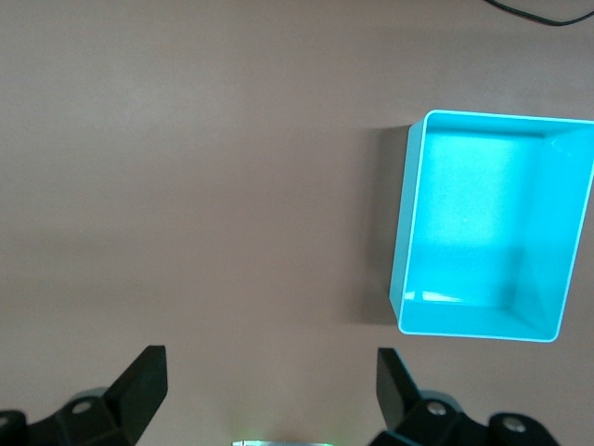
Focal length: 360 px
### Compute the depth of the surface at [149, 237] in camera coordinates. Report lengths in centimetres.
61.1 centimetres.

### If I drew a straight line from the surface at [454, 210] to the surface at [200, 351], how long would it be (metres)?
0.510 metres.

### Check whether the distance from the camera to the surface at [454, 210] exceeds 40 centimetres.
Yes.

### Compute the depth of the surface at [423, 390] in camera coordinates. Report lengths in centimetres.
63.6 centimetres.

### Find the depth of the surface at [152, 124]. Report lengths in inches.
22.7 inches.

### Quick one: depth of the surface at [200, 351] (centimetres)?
65.1 centimetres.

